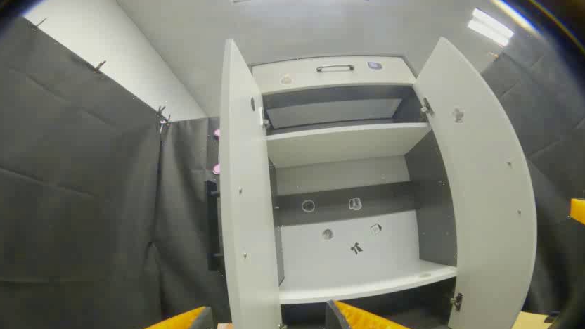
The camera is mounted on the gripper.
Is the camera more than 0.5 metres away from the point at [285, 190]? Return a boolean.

True

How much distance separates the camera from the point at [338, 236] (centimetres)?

~71.7 centimetres.

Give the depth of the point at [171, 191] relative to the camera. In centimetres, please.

~118.5 centimetres.

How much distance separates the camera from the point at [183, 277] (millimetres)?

~995 millimetres.

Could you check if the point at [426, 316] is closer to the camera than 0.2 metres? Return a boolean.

False

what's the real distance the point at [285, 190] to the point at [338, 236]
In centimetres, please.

~27.2 centimetres.

